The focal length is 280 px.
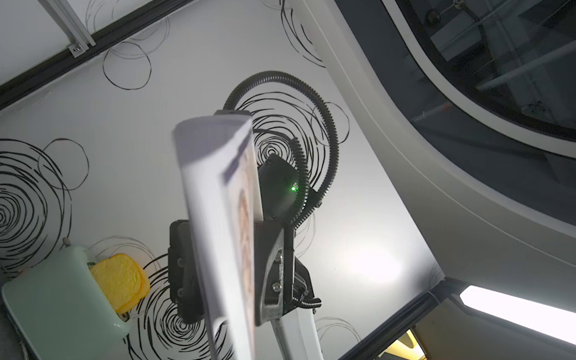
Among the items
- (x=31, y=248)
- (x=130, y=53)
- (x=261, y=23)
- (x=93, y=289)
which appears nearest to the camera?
(x=93, y=289)

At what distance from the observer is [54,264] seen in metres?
0.513

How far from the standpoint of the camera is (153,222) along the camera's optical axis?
0.688m

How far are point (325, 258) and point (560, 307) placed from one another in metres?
0.492

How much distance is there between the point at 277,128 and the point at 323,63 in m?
0.232

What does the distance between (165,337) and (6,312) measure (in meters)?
0.334

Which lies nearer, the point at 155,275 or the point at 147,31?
the point at 155,275

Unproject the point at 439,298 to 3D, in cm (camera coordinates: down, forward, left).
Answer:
(33.6, 88.8, -44.7)

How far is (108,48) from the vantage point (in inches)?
27.58

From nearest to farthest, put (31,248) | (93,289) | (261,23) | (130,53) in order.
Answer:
(93,289) → (31,248) → (130,53) → (261,23)

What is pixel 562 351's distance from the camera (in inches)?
23.72

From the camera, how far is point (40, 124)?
640 millimetres

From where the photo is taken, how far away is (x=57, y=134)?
648 mm

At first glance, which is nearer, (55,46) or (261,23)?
(55,46)

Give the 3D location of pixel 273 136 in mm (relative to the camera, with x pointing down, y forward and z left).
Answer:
(-109, 803, 47)

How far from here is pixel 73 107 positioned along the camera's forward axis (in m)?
0.665

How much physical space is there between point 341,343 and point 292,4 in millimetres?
920

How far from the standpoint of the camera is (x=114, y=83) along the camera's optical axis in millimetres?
702

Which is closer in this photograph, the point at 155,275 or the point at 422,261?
the point at 155,275

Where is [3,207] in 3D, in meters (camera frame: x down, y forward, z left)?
(0.060, 0.595, 0.685)

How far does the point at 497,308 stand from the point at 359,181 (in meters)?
0.437

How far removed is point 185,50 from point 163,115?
7.07 inches

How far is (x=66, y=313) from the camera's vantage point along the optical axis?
0.493 m
